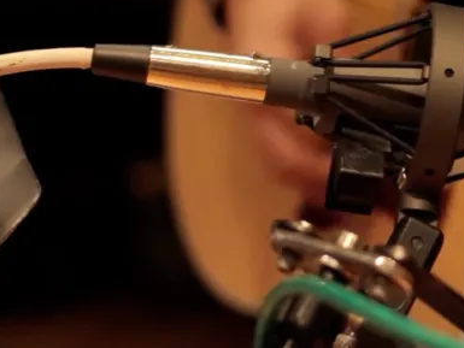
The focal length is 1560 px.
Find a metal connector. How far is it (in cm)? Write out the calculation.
Pixel: (209, 72)
Edge pixels: (150, 65), (268, 81)
Apparent size = sqrt((268 - 150)^2 + (81 - 65)^2) = 119 px
True size: about 5.0 cm
Depth = focal length * true size / apparent size = 1560 * 5.0 / 119 = 65.5 cm
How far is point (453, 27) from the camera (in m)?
0.657
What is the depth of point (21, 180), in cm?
70.6
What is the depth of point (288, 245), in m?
0.635
